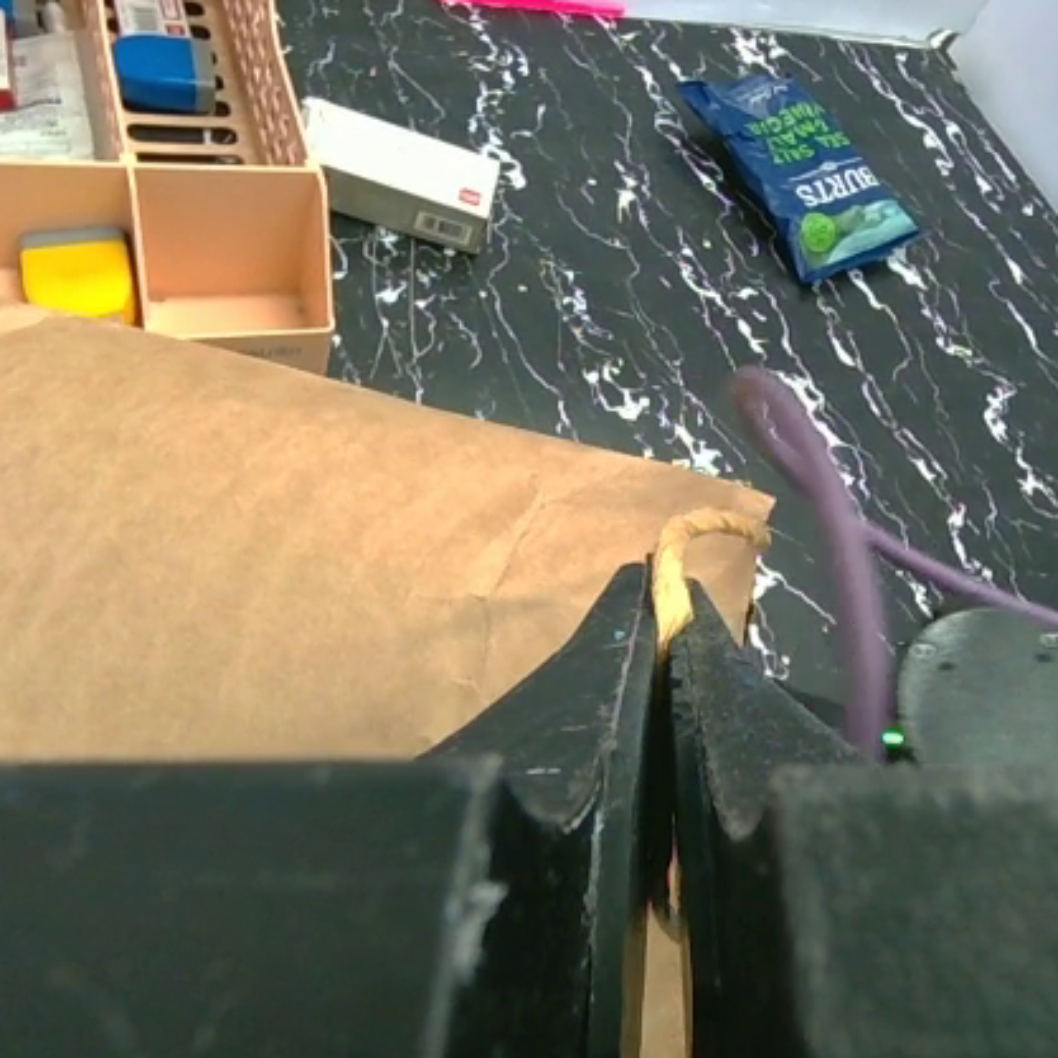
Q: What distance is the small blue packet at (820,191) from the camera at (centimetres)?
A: roughly 73.5 centimeters
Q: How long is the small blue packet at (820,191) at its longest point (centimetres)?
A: roughly 17.3 centimeters
